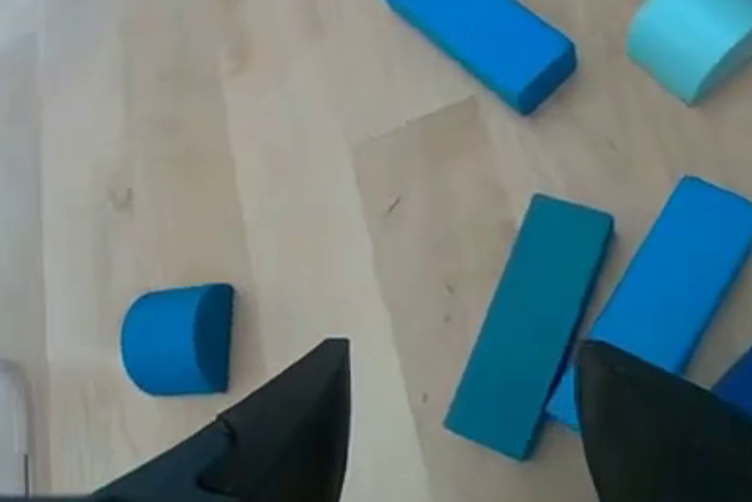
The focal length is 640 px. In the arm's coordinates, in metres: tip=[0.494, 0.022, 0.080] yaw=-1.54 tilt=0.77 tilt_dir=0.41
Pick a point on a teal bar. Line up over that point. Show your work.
Teal bar: pixel (529, 322)
Spot straight below the gripper: (534, 420)
Offset right in the picture ~ 0.001 m
Offset up in the picture ~ 0.026 m
Picture right, in the arm's axes = (cos(yaw), sin(yaw)) = (cos(-1.54), sin(-1.54)) = (0.031, -1.000)
Picture up, in the arm's axes = (-sin(yaw), cos(yaw)) = (1.000, 0.031)
Move = offset right * picture right + offset up * picture up = 0.001 * (0.031, -1.000) + 0.026 * (1.000, 0.031) = (0.026, 0.000) m
New position = tip + move = (0.494, 0.022) + (0.026, 0.000) = (0.520, 0.022) m
Length of the move = sqrt(0.026**2 + 0.000**2) = 0.026 m
Already lined up (within 0.02 m)? 0.026 >= 0.02, so no
